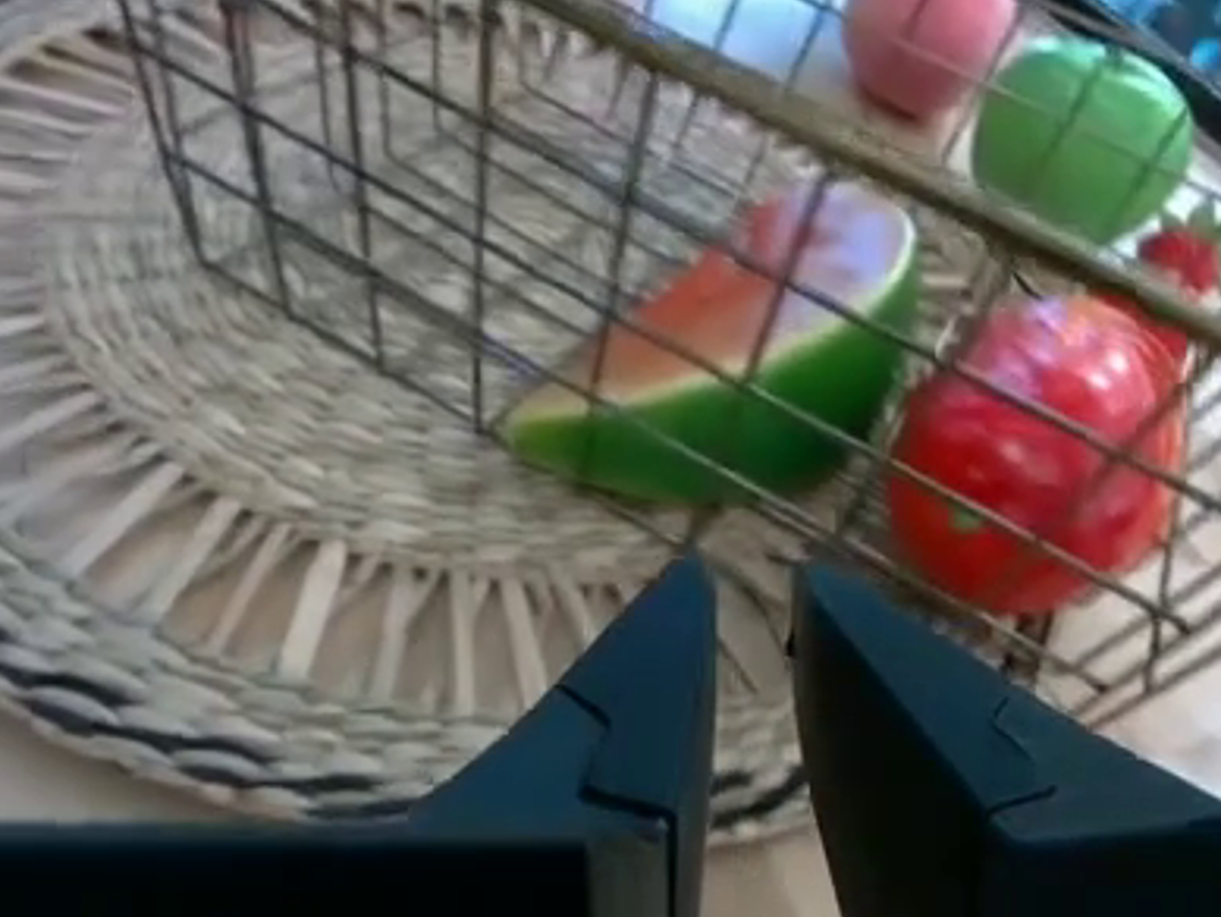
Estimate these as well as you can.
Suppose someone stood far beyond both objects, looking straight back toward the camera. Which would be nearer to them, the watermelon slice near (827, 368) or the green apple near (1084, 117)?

the green apple

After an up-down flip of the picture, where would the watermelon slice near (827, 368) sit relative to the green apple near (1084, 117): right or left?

left

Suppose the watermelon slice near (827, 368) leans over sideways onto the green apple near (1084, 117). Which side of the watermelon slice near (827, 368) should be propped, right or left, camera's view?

right

